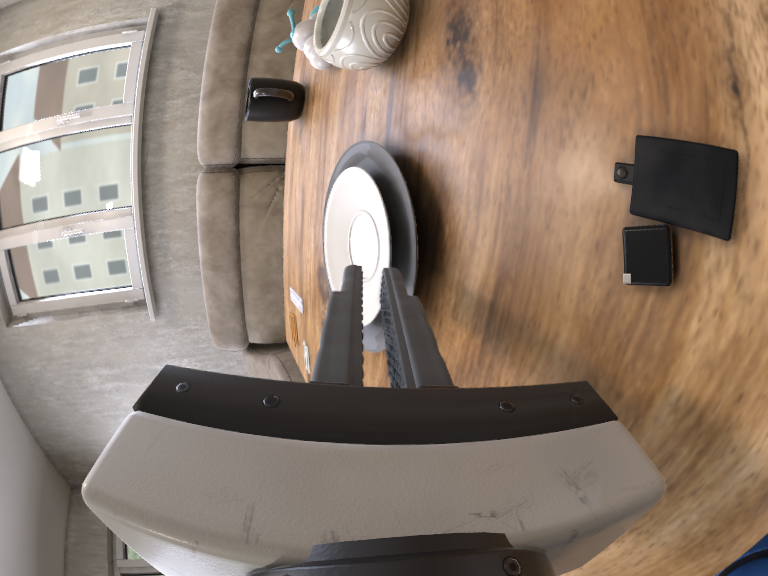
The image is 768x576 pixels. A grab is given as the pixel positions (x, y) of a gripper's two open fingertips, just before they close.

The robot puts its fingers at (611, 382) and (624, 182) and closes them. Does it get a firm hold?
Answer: No

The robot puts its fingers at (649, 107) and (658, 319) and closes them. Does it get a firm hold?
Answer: Yes

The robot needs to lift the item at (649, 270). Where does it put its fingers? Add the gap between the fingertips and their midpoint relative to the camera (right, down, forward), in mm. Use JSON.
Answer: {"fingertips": [[623, 307], [709, 115]], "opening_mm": 90, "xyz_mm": [112, -28, 84]}

